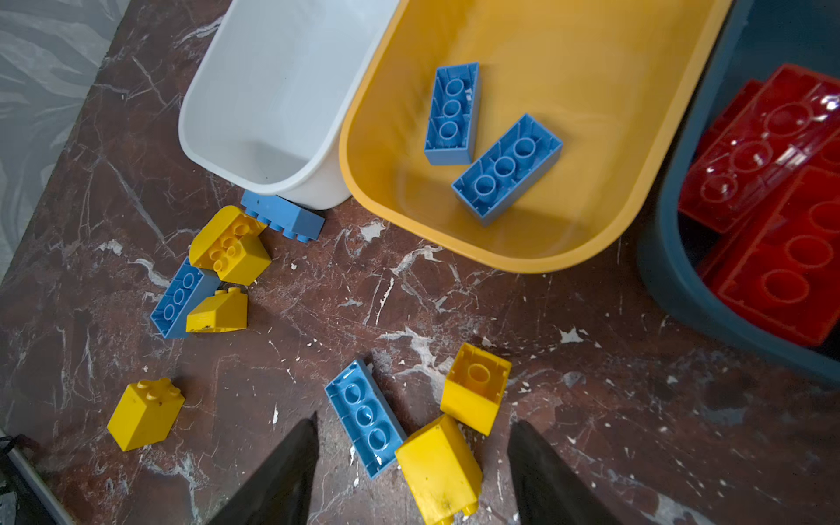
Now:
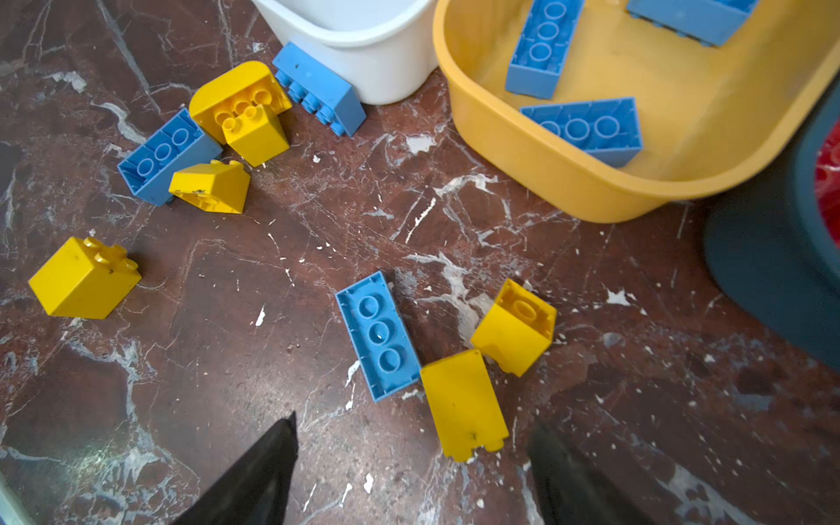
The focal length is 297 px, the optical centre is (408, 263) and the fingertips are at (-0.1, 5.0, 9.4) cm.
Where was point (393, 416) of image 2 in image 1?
[392, 487]
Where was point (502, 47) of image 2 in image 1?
[414, 141]
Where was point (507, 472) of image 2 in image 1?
out of view
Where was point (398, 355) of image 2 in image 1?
[384, 432]
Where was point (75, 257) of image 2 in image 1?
[133, 401]
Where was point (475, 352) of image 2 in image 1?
[441, 423]
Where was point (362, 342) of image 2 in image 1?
[353, 426]
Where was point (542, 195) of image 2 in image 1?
[478, 260]
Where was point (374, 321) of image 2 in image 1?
[359, 406]
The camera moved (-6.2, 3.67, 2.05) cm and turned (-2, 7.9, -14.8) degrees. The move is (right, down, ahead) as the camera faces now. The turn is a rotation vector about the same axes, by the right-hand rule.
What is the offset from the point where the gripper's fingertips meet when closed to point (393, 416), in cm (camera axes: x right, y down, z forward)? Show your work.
Same point in image 1: (392, 487)
Lens distortion: small
Without the rotation = (392, 487) rotated by (2, -7.9, 14.8) degrees = (296, 461)
Shift in x = 296 − 393 = -97 px
Pixels from centre = 296 − 408 = -112 px
Depth = (focal length × move right − pixels from centre × move ahead) / shift = (297 × (-6.2) − (-112) × 2.05) / (-97) = (-1841.4 − (-229.6)) / (-97) = -1611.8 / (-97) = 16.6 cm
Right of the camera ≈ -0.9 cm
Down from the camera ≈ 8.0 cm
Offset = (right, down, depth) − fingertips = (-0.9, 8.0, 16.6) − (-0.1, 5.0, 9.4) = (-0.8, 3.0, 7.2) cm
Is that point where the fingertips would close? no
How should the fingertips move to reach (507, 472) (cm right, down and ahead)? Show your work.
Same point in image 1: out of view, so can't triangulate
Depth ≈ 16.1 cm
Right of the camera ≈ 5.4 cm
Down from the camera ≈ 10.6 cm
Offset = (right, down, depth) − fingertips = (5.4, 10.6, 16.1) − (-0.1, 5.0, 9.4) = (5.5, 5.6, 6.7) cm
Is that point where the fingertips would close? no
